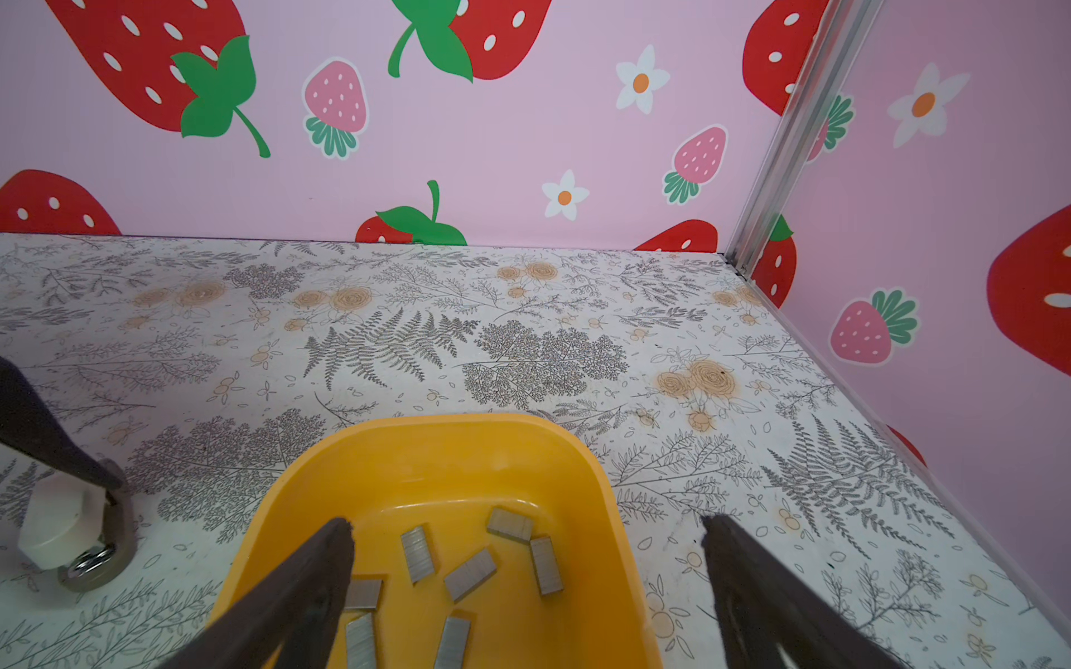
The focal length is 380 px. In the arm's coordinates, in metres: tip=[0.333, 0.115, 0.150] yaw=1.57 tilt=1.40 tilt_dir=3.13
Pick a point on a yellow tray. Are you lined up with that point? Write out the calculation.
Yellow tray: at (463, 422)
Spot straight below the gripper: below the picture
Error right in the picture ~ -0.030 m
Error up in the picture ~ 0.093 m
Picture right, in the arm's axes = (cos(yaw), sin(yaw)) = (cos(1.57), sin(1.57)) = (0.001, 1.000)
Picture up, in the arm's axes = (-sin(yaw), cos(yaw)) = (-1.000, 0.001)
Move = error right * picture right + error up * picture up = -0.030 * (0.001, 1.000) + 0.093 * (-1.000, 0.001) = (-0.093, -0.030) m
Goal = tip + move = (0.333, 0.115) + (-0.093, -0.030) = (0.240, 0.085) m
Length of the move = sqrt((-0.093)**2 + (-0.030)**2) = 0.098 m
Lined up (within 0.02 m)? 0.098 >= 0.02, so no
